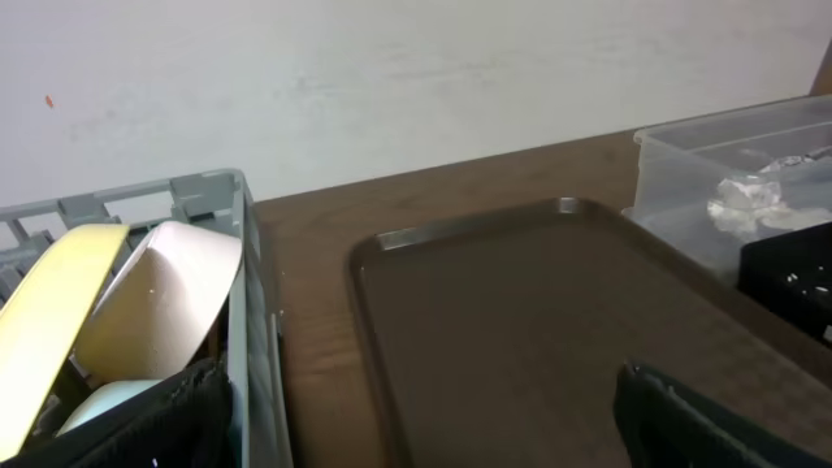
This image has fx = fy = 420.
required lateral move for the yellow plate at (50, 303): left
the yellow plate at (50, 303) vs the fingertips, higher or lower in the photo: higher
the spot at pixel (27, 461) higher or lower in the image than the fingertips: lower
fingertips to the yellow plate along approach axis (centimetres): 5.2
